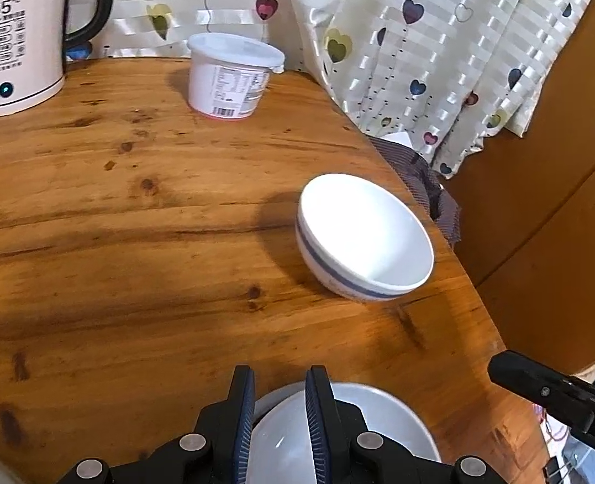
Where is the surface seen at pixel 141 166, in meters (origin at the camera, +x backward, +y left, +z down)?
(-0.295, 0.146, -0.076)

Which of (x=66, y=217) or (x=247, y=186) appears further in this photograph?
(x=247, y=186)

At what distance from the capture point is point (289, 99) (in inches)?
19.88

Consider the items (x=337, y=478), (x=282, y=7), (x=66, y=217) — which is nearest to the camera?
(x=337, y=478)

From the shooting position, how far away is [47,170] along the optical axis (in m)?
0.253

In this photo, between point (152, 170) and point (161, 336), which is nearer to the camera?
point (161, 336)

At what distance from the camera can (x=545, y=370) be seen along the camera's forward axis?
0.458 feet

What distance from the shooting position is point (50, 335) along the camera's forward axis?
0.169m

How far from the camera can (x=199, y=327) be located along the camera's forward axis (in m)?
0.214

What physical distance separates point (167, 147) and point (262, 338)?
0.223 meters

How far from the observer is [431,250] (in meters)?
0.257

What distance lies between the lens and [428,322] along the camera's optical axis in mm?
293

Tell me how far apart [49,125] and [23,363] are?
0.279 m

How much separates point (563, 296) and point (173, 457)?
39.94 inches

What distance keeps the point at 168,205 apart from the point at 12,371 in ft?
0.595

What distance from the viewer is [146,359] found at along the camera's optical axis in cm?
18.6

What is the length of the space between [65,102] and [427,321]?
486mm

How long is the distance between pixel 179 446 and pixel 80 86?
0.484 meters

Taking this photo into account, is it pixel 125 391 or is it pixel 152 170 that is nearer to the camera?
pixel 125 391

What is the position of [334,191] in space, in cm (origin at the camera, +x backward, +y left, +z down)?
(-27.4, -3.0, -4.1)

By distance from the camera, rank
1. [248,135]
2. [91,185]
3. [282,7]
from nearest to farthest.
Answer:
[91,185] < [248,135] < [282,7]

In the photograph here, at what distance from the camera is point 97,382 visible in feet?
0.539

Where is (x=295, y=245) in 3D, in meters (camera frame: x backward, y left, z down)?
(-0.295, 0.001, 0.003)
